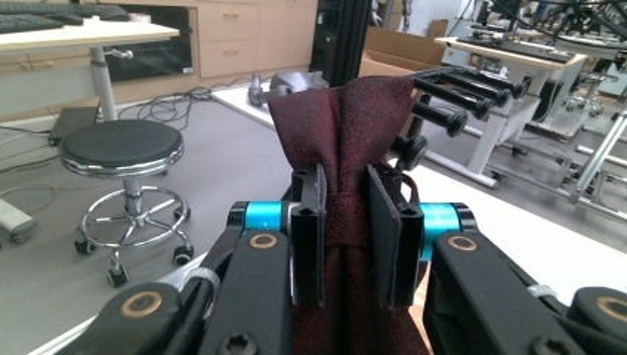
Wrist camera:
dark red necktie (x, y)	column 340, row 120
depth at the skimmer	not found
